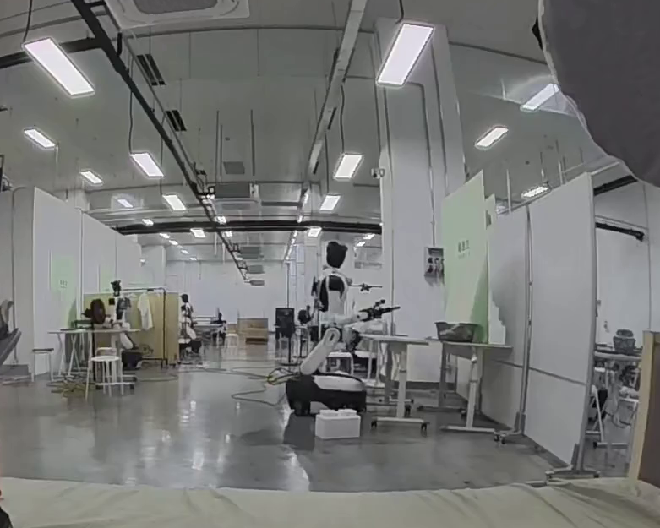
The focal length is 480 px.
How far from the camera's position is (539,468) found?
2.748 m

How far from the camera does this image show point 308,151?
821.5 cm

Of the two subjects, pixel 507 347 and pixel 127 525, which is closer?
pixel 127 525

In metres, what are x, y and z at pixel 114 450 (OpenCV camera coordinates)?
(-1.451, 1.242, 2.835)

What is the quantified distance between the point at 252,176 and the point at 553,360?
6.278m

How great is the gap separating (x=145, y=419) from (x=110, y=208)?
4.710 m

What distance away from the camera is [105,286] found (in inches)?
273.67

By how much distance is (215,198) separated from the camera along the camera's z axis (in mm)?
7692

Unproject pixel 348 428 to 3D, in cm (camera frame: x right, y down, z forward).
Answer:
(16.1, 117.3, 335.5)

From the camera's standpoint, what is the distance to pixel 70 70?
4.159 metres

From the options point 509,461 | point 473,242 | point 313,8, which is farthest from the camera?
point 313,8

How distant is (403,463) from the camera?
284.5 cm

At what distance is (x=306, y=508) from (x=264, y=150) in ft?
25.541

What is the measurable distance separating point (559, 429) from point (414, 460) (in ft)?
3.257

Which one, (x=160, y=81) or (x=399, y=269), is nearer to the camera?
(x=399, y=269)

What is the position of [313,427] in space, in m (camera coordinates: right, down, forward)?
(-0.102, 1.278, 3.638)

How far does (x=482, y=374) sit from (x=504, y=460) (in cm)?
146.8

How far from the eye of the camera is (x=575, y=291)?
2.831m

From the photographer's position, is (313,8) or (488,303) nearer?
(488,303)

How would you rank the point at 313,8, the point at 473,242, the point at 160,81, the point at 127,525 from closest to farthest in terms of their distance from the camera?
1. the point at 127,525
2. the point at 473,242
3. the point at 313,8
4. the point at 160,81

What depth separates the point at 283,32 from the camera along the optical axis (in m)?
6.466

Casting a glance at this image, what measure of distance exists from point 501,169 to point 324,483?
6.446 m

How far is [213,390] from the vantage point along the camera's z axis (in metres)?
5.216
